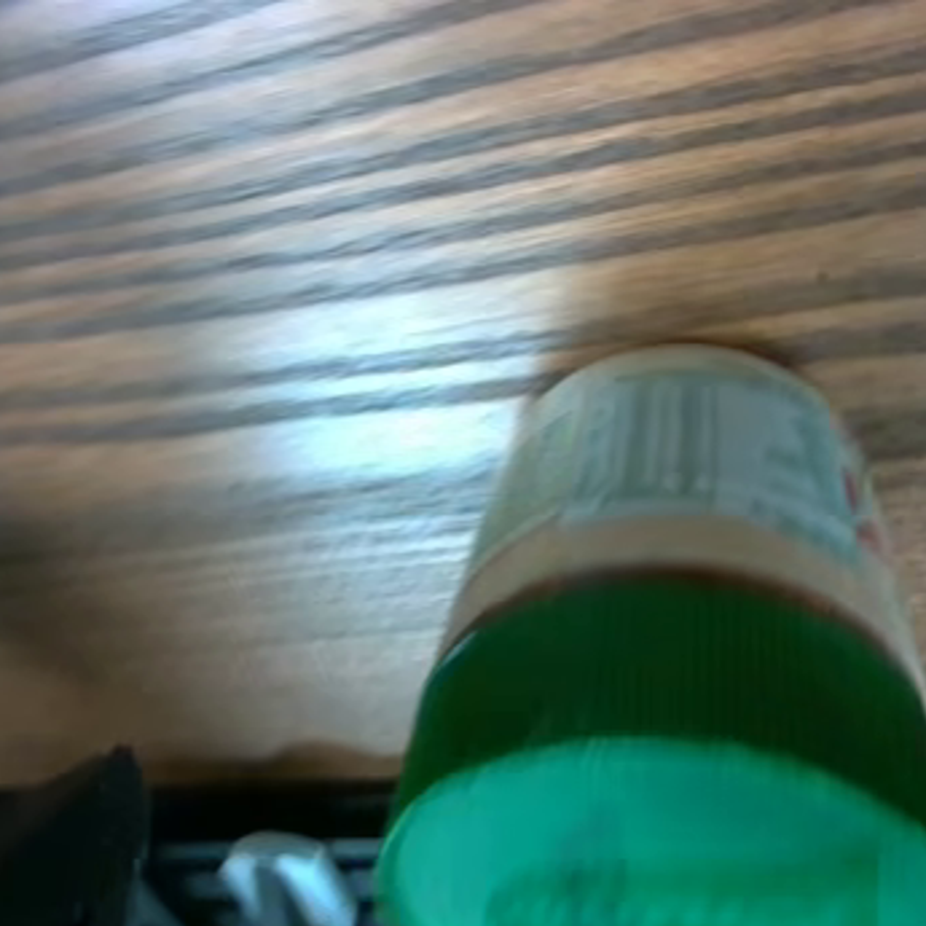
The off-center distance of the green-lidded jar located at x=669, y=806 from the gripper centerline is 1.1 cm right.
